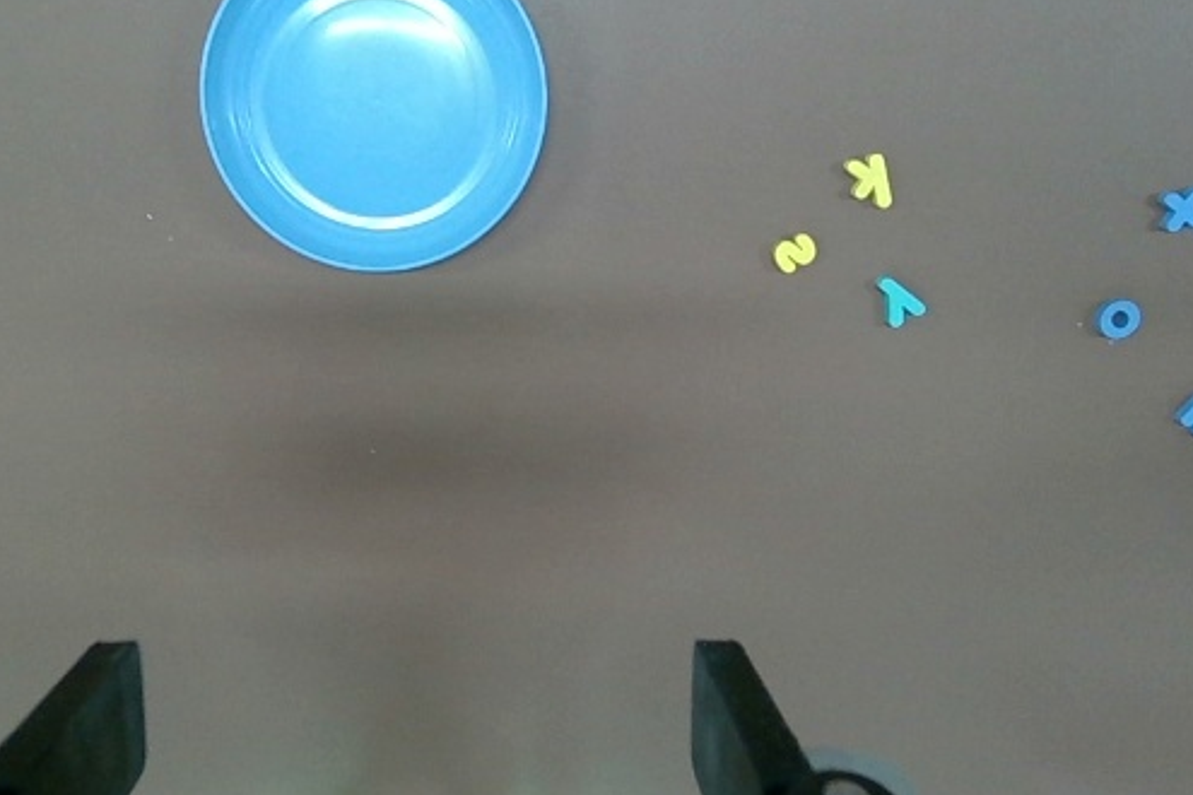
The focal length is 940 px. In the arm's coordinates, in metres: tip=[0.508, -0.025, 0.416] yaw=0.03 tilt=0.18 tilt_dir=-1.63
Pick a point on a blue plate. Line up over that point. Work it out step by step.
Blue plate: pixel (372, 80)
Spot straight below the gripper: (472, 237)
Offset right in the picture ~ -0.057 m
Offset up in the picture ~ 0.090 m
Picture right, in the arm's axes = (cos(yaw), sin(yaw)) = (cos(0.03), sin(0.03)) = (1.000, 0.030)
Picture up, in the arm's axes = (-sin(yaw), cos(yaw)) = (-0.030, 1.000)
Move = offset right * picture right + offset up * picture up = -0.057 * (1.000, 0.030) + 0.090 * (-0.030, 1.000) = (-0.060, 0.088) m
New position = tip + move = (0.508, -0.025) + (-0.060, 0.088) = (0.448, 0.063) m
Distance to move = sqrt((-0.060)**2 + 0.088**2) = 0.107 m
Lined up to begin with (within 0.02 m)? 0.107 >= 0.02, so no
